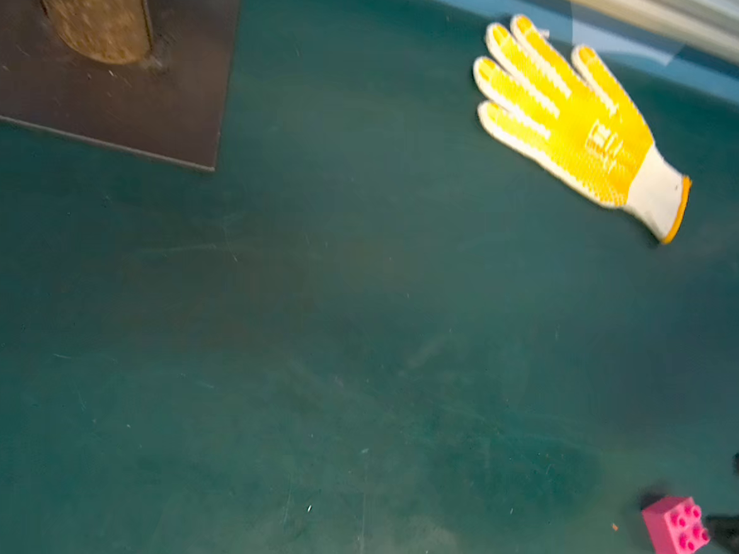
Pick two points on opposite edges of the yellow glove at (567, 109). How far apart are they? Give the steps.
Physical size ≈ 21.2 cm
Edge pixels: (490, 59), (689, 189)
Size in the image = √((689 − 490)² + (189 − 59)²) = 238 px
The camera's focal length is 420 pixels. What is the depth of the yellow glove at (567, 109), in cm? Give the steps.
Distance from the camera = focal length × physical size / size in the image = 420 × 21.2 / 238 = 37.4 cm
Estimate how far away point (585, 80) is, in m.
0.38
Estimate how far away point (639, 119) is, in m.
0.38
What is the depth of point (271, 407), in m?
0.24
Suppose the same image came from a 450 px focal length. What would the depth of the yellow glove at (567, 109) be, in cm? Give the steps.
Distance from the camera = focal length × physical size / size in the image = 450 × 21.2 / 238 = 40.1 cm
